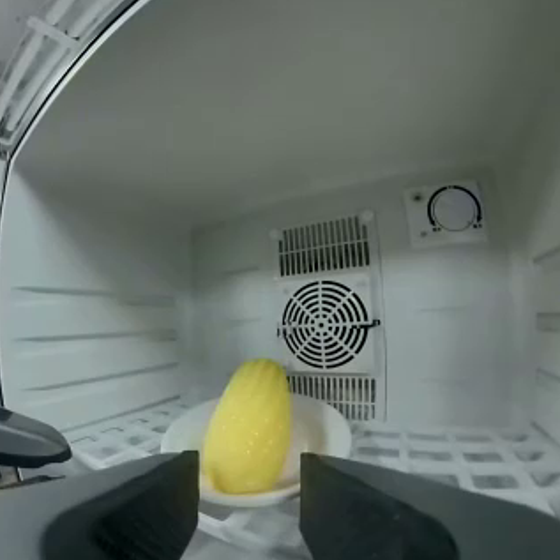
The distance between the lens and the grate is 5.0 inches.
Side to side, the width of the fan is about 3.2 inches.
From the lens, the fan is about 9.1 inches away.
